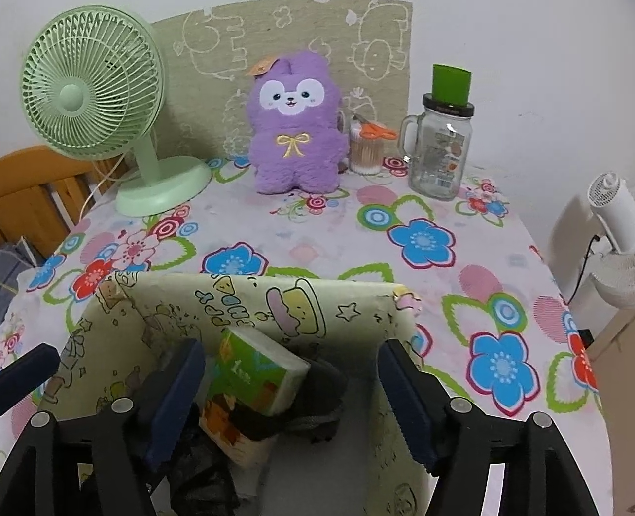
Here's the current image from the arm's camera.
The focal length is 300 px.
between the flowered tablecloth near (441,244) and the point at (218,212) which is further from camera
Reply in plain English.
Between the flowered tablecloth near (441,244) and the point at (218,212), the greater distance from the camera belongs to the point at (218,212).
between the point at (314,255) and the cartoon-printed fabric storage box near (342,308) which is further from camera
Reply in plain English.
Between the point at (314,255) and the cartoon-printed fabric storage box near (342,308), the greater distance from the camera belongs to the point at (314,255).
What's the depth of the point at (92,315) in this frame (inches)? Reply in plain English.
The range from the camera to the point at (92,315) is 6 in.
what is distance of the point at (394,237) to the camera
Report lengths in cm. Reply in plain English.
The point at (394,237) sits 35 cm from the camera.
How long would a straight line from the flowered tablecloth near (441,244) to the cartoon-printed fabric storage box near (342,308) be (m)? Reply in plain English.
A straight line from the flowered tablecloth near (441,244) to the cartoon-printed fabric storage box near (342,308) would be 0.22 m long.
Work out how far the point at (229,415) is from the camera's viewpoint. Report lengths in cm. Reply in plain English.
The range from the camera to the point at (229,415) is 15 cm.
